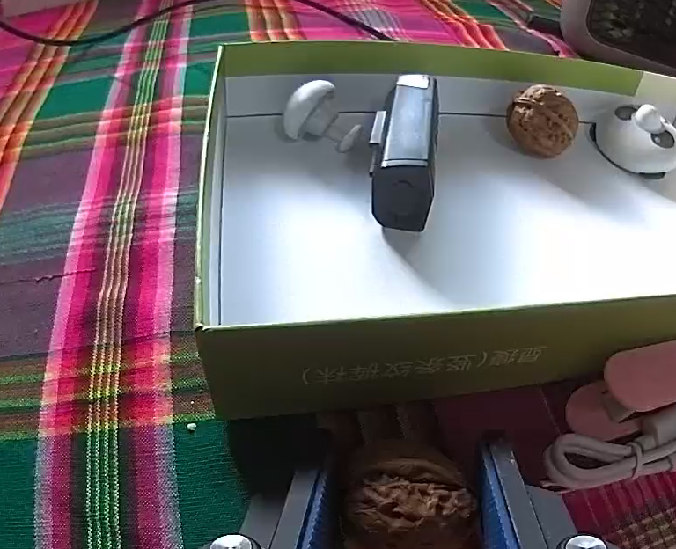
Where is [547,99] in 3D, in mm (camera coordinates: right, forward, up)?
(84, 203, 73)

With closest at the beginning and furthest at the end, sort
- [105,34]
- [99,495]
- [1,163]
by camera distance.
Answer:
[99,495] < [1,163] < [105,34]

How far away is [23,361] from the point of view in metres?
0.139

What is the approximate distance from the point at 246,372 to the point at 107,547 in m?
0.054

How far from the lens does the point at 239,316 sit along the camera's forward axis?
5.91 inches

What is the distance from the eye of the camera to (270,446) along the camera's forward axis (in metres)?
0.127

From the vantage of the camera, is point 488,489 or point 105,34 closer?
point 488,489

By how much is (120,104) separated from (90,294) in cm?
11.8

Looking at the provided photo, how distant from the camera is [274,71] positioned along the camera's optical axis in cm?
21.1

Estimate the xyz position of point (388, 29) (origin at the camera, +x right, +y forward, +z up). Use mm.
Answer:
(28, 311, 152)

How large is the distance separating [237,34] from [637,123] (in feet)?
0.727

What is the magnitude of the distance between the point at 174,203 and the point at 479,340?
11.9cm

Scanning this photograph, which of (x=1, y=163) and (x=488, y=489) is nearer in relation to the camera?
(x=488, y=489)

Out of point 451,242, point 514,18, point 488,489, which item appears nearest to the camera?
point 488,489

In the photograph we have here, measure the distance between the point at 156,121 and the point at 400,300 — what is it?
0.139 metres

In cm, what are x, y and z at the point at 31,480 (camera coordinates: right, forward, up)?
(-8.0, 11.5, -5.0)

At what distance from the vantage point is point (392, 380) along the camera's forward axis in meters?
0.125

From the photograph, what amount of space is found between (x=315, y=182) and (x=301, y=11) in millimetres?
186

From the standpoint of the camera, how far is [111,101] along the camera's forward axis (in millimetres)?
235

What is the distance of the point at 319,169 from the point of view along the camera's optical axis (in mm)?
200

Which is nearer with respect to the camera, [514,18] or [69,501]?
[69,501]

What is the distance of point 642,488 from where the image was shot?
12.0cm

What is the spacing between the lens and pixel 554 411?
0.137 meters
